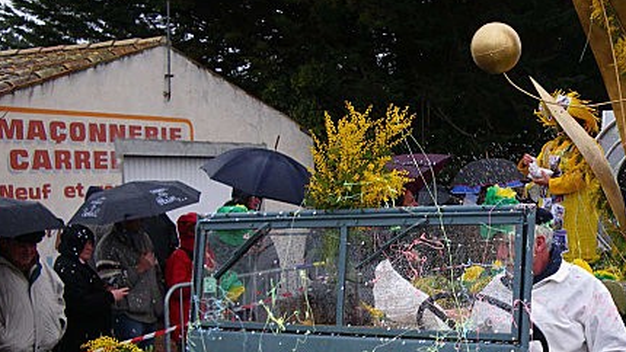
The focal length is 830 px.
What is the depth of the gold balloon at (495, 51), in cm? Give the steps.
Edges: (495, 21), (495, 74)
True size: about 28.5 cm
Apparent size = 74 - 21 = 53 px
Distance from the camera = focal length * true size / apparent size = 830 * 28.5 / 53 = 446.3 cm
